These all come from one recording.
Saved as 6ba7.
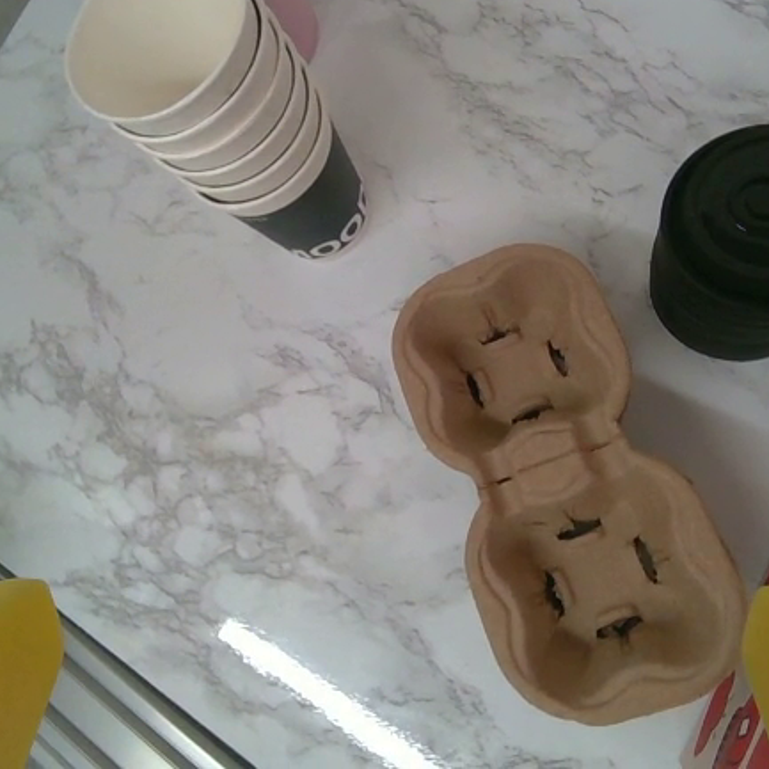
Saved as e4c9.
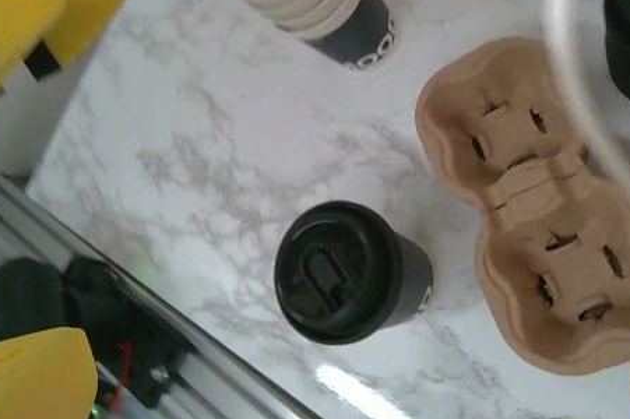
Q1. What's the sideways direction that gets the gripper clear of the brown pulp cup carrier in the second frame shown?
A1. left

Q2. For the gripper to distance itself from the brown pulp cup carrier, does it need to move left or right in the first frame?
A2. left

